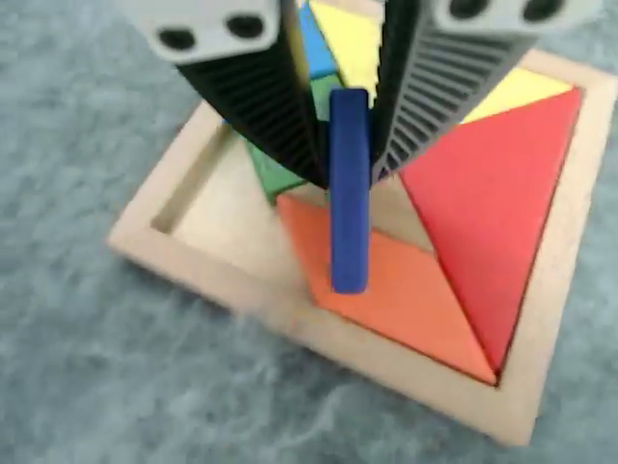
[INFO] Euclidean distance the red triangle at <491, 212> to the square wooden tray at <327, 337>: 5 cm.
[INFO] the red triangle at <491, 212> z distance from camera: 12 cm.
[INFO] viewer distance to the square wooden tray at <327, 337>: 10 cm.
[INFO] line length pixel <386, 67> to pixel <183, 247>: 7 cm.
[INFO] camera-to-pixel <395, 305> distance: 11 cm.
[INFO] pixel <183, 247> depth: 11 cm.
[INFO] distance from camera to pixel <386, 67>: 9 cm.
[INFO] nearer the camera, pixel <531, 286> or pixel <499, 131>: Pixel <531, 286>.
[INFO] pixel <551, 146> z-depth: 13 cm.
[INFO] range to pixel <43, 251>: 12 cm.
